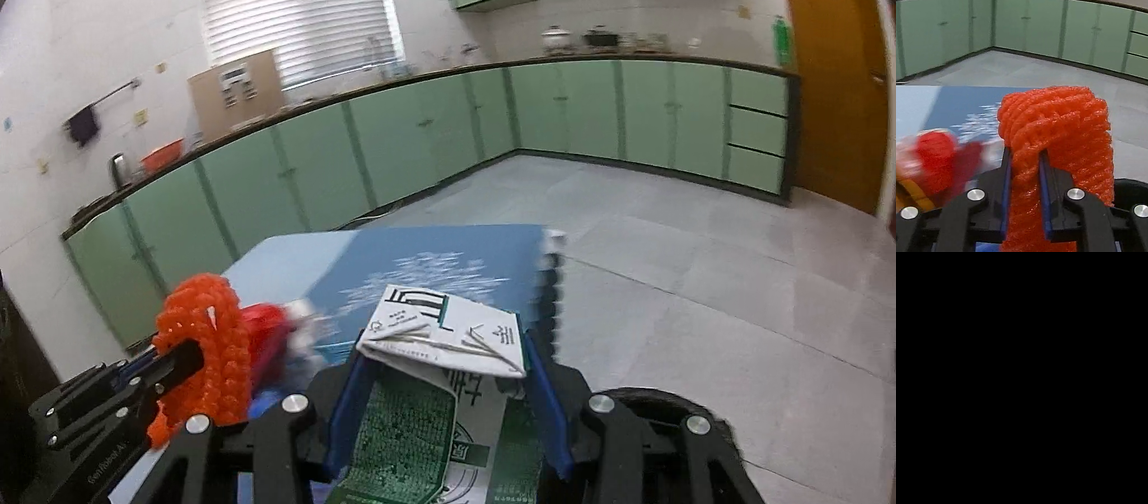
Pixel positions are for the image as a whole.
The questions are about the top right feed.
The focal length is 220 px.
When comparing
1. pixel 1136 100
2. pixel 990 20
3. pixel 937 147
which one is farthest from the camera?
pixel 990 20

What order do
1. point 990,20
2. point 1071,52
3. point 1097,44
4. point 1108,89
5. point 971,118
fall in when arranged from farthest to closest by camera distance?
point 990,20
point 1071,52
point 1097,44
point 1108,89
point 971,118

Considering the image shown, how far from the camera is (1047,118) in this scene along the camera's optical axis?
113 millimetres

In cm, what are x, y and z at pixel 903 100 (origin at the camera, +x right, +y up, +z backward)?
(-29.0, 5.6, -47.4)

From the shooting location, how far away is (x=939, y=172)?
20.4cm

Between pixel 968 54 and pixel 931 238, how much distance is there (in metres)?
2.504

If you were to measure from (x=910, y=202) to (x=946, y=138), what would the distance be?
85 millimetres

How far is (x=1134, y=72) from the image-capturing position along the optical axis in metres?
1.989

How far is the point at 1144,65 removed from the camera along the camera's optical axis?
1.901 meters

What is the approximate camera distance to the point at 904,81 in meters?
1.711

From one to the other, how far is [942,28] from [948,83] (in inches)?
23.21

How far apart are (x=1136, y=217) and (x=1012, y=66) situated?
2255mm

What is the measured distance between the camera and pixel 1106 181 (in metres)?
0.119

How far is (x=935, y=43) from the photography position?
1.851 m

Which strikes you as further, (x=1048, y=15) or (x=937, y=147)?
(x=1048, y=15)

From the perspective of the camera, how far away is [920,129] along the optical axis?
1.269ft

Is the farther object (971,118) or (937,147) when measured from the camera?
(971,118)

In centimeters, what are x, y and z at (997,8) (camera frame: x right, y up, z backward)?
(-31.6, 143.1, -238.9)

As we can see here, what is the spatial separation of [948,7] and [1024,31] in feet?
3.095

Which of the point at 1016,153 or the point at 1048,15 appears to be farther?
the point at 1048,15

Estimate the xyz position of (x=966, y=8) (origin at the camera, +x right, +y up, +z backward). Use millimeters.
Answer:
(-603, 1237, -2017)

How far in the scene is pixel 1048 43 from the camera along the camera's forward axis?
2.314m

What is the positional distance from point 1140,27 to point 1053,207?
2.233 metres
